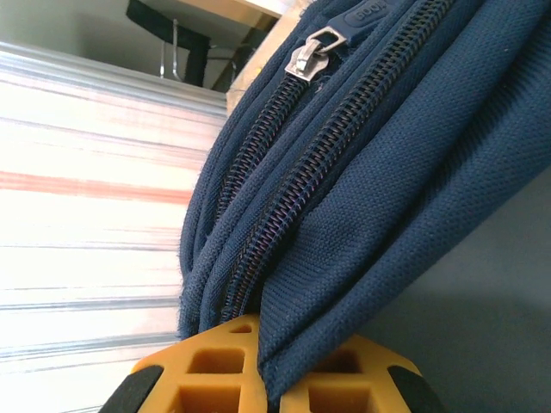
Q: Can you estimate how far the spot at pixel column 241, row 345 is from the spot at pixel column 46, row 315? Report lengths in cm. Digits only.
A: 67.2
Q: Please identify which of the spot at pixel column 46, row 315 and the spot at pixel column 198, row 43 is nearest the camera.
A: spot at pixel column 46, row 315
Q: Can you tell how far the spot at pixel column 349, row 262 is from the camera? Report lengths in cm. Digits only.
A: 6.0
